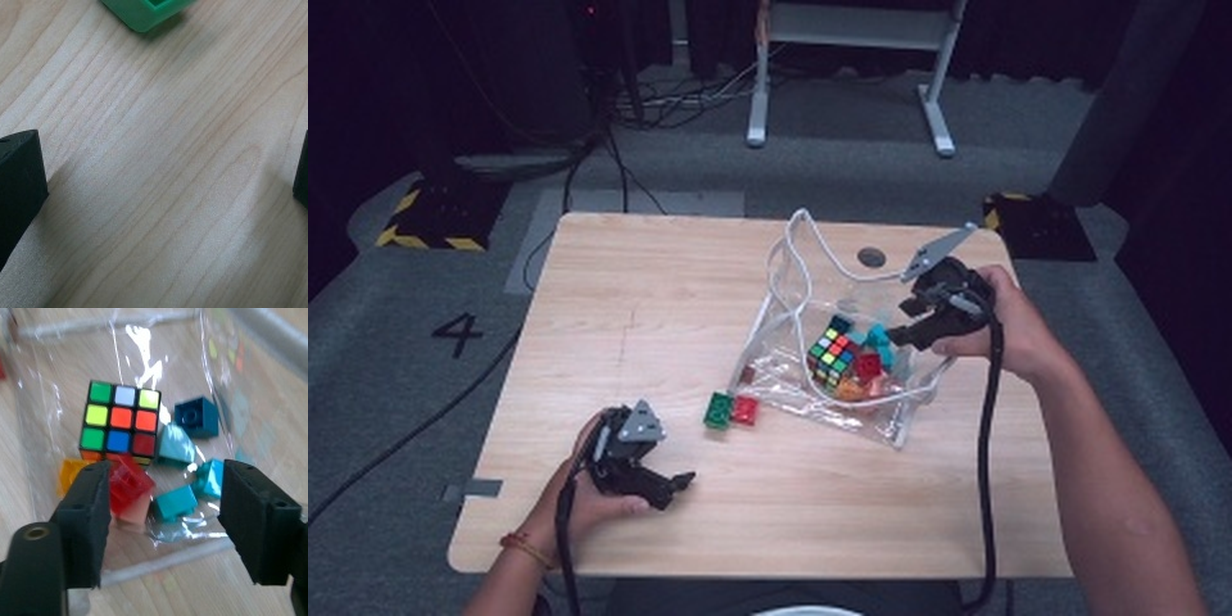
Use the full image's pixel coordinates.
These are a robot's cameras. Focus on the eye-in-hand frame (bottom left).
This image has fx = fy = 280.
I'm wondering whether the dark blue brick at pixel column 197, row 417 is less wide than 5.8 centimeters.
yes
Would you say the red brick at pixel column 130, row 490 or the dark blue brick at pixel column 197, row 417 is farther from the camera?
The dark blue brick is farther.
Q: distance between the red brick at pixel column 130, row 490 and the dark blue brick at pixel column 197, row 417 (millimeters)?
Approximately 100 millimeters.
